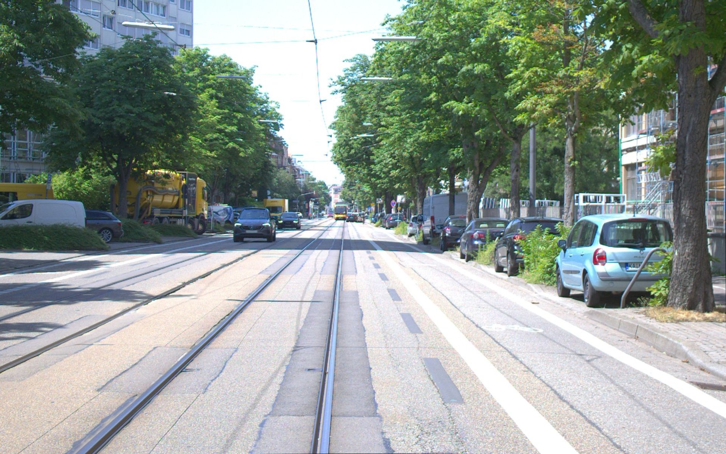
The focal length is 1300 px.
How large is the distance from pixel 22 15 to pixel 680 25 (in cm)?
2955

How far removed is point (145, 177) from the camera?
241 feet

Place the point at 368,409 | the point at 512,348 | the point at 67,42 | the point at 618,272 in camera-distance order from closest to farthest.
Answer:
the point at 368,409, the point at 512,348, the point at 618,272, the point at 67,42

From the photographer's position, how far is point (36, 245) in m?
44.9

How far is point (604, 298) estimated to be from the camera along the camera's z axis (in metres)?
21.9

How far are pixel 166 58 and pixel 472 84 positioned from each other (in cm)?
3236

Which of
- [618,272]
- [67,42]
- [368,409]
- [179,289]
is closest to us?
[368,409]

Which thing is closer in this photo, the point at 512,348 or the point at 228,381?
the point at 228,381

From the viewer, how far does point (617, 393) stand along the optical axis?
11531 mm

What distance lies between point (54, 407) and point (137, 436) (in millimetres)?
1401

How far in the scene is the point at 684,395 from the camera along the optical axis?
11.5 meters

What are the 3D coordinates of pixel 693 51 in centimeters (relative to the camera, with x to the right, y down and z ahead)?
(438, -223, 1703)

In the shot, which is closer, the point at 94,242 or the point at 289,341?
the point at 289,341

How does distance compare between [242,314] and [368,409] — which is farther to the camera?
[242,314]

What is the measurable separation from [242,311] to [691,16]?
305 inches

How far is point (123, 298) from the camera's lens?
21.8m

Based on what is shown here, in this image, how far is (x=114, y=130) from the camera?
6876 centimetres

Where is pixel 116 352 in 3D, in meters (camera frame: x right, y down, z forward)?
(-2.59, 1.37, 13.72)

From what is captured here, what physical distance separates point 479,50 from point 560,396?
2631cm

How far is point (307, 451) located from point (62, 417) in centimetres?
220

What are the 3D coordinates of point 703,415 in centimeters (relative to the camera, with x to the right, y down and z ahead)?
(275, 154, 1041)

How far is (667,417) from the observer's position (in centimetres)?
1025

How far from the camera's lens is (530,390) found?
1141 cm
